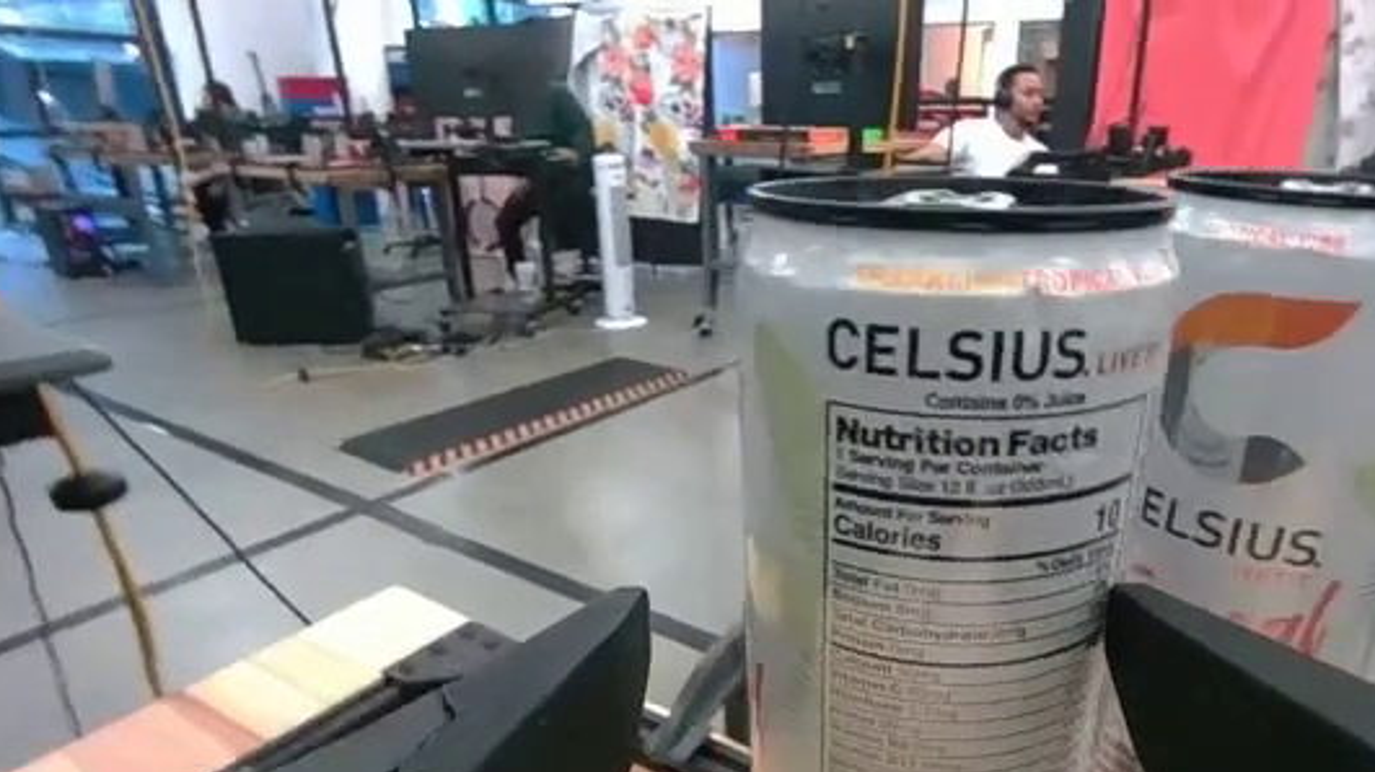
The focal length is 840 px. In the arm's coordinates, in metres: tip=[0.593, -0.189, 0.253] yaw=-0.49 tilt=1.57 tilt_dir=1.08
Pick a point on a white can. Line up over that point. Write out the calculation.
White can: at (951, 542)
Where the gripper would land: (889, 614)
Error right in the image ≈ 0.006 m
Error up in the image ≈ -0.009 m (measured in the arm's xy plane; from this camera angle, the point appears above the landing spot)
Image right, in the arm's axes = (cos(yaw), sin(yaw)) = (cos(-0.49), sin(-0.49)) = (0.882, -0.471)
Image up, in the arm's axes = (-sin(yaw), cos(yaw)) = (0.471, 0.882)
Move = error right × image right + error up × image up = 0.006 × (0.882, -0.471) + (-0.009) × (0.471, 0.882) = (0.001, -0.011) m
Target = tip + move = (0.593, -0.189) + (0.001, -0.011) = (0.594, -0.200) m
Length of the move = √(0.001² + (-0.011)²) = 0.011 m
Already lined up (within 0.02 m)? 0.011 < 0.02, so yes
